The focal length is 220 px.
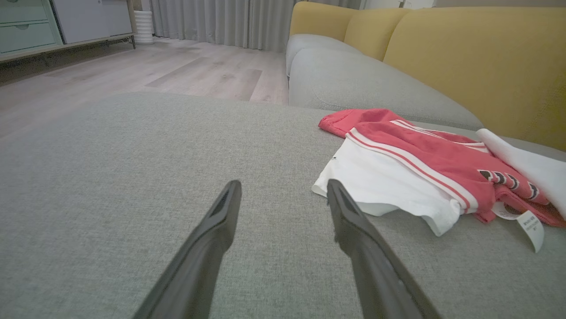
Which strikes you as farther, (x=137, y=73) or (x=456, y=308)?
(x=137, y=73)

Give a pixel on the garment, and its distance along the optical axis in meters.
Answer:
[424,164], 0.229 meters

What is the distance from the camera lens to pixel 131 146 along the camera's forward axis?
23.8 cm

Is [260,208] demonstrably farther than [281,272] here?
Yes

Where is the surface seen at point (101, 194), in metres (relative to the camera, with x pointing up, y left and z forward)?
(-0.020, 0.156, 0.180)

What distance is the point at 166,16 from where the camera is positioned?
302.4 centimetres

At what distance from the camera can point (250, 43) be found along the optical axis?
323.4 centimetres

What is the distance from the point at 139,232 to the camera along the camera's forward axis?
0.16m

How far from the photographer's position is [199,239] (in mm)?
72

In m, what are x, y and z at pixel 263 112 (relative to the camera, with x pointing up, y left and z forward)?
(0.095, 0.033, 0.355)

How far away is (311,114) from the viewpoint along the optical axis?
0.37m

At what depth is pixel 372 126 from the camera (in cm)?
28.6

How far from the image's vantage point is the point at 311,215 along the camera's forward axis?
0.18 m

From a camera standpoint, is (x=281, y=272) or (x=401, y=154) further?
(x=401, y=154)

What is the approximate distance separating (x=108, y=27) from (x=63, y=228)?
2638mm

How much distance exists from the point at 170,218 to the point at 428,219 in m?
0.21

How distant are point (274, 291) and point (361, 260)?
87mm

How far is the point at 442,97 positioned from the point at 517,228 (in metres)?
0.69
